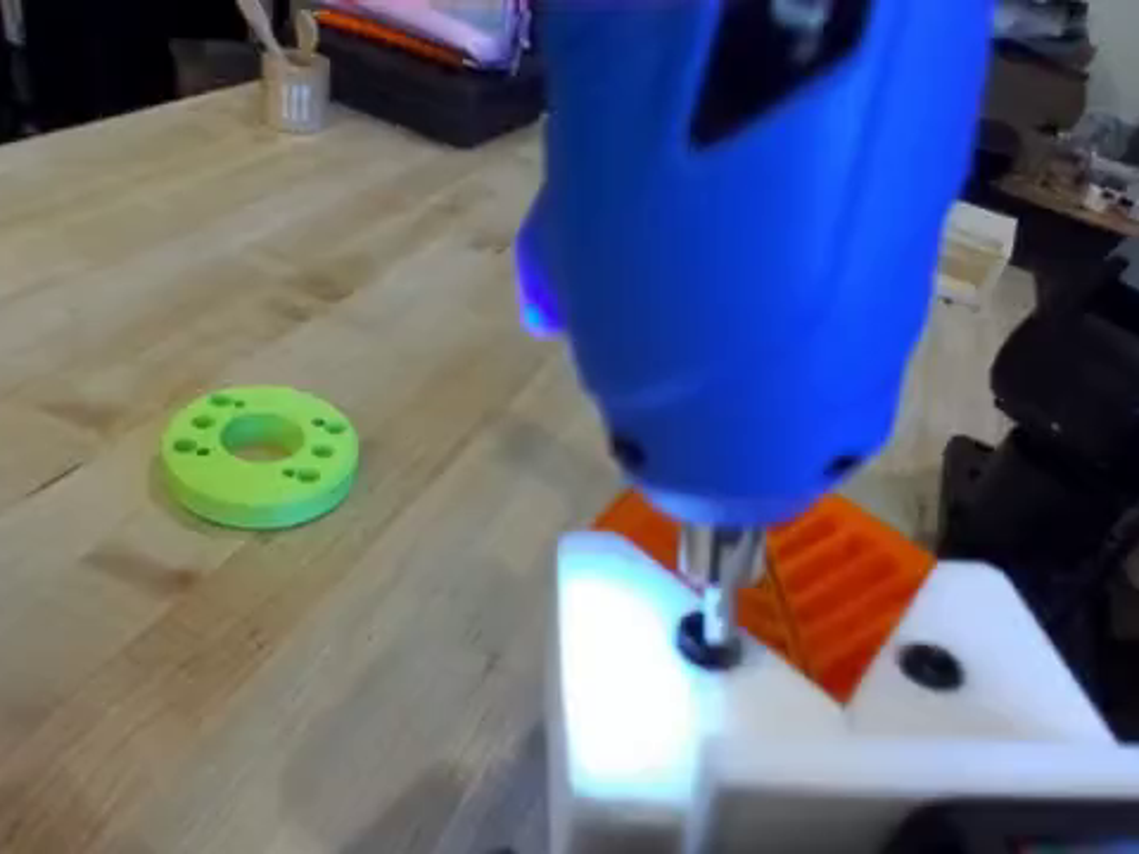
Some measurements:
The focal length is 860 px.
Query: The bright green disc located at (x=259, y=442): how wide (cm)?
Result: 8.7
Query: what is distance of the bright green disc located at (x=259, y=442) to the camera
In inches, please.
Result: 17.0
